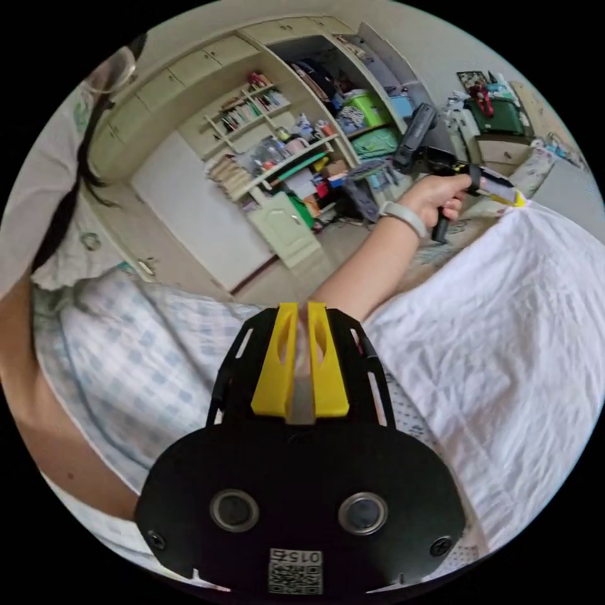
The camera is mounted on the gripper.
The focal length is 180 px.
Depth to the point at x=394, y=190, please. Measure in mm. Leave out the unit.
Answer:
1593
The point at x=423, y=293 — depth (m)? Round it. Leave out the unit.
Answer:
0.18
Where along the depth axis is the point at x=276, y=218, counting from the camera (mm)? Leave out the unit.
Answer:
1707
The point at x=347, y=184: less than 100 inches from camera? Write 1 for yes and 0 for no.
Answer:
1
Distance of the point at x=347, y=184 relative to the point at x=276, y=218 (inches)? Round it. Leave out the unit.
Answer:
31
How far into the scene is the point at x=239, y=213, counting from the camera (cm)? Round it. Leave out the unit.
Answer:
209
